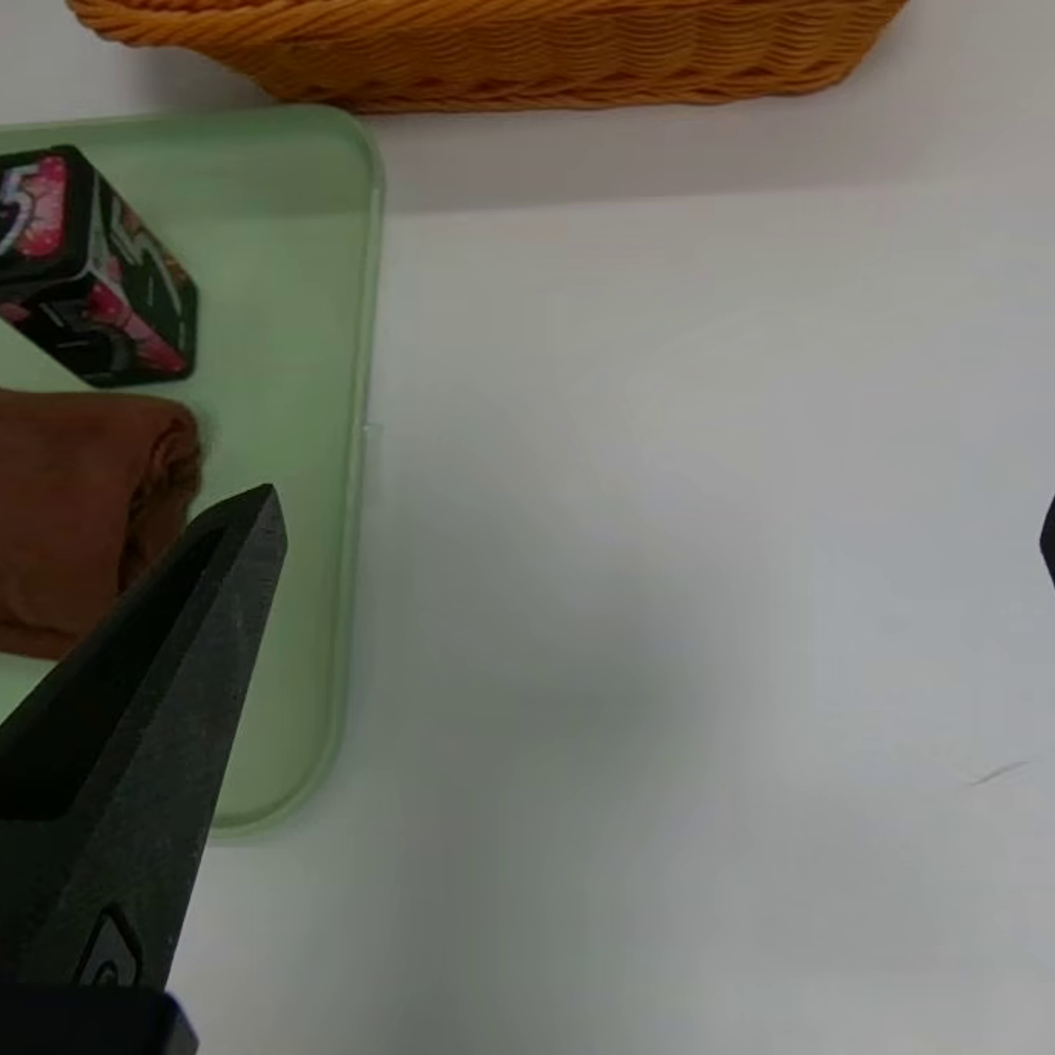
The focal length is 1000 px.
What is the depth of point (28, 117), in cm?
39.6
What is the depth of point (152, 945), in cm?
8.2
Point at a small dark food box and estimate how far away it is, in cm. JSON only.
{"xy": [57, 258], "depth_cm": 28.1}
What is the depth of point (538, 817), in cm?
30.5
